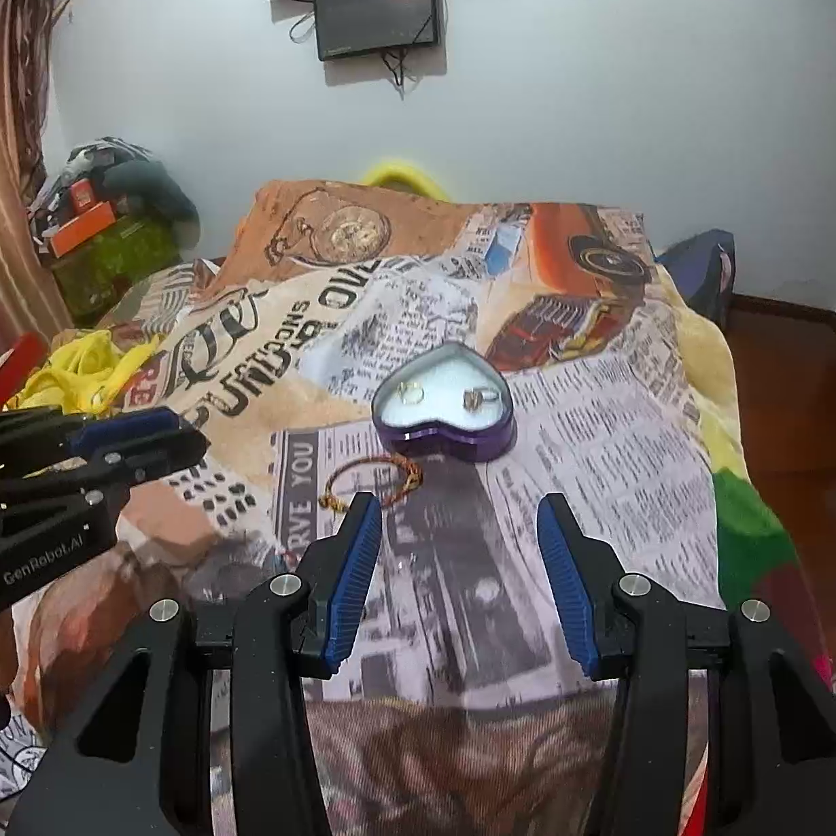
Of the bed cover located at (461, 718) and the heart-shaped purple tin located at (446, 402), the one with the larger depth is the heart-shaped purple tin.
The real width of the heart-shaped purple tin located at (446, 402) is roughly 10cm.
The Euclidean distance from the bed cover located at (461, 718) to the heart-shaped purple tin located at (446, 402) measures 21cm.
